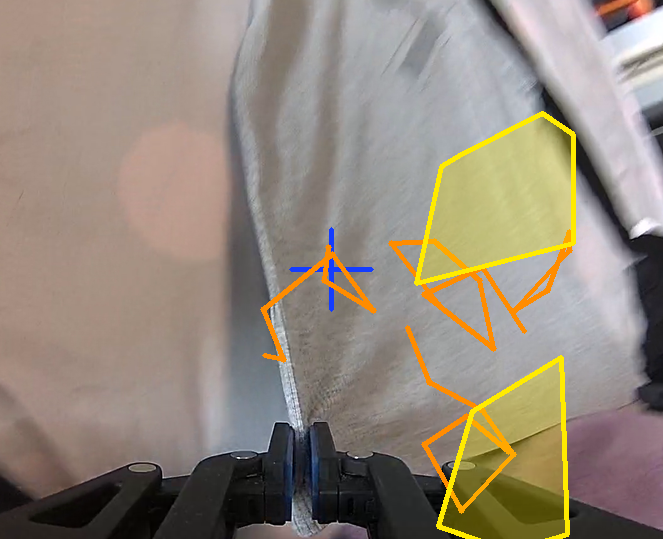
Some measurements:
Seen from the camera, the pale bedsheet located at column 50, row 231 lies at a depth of 17.5 centimeters.
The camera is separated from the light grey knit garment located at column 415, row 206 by 30.6 centimeters.
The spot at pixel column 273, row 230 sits 23.7 centimeters from the camera.
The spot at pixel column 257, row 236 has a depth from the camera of 23.3 centimeters.
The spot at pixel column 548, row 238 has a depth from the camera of 40.9 centimeters.
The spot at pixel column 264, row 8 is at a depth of 27.7 centimeters.
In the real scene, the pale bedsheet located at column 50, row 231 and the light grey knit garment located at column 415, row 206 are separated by 22.0 centimeters, point to point.
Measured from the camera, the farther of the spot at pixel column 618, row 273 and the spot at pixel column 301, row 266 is the spot at pixel column 618, row 273.
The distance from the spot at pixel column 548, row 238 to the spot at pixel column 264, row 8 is 31.4 centimeters.
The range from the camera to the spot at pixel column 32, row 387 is 15.6 centimeters.
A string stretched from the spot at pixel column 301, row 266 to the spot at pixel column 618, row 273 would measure 46.6 centimeters.
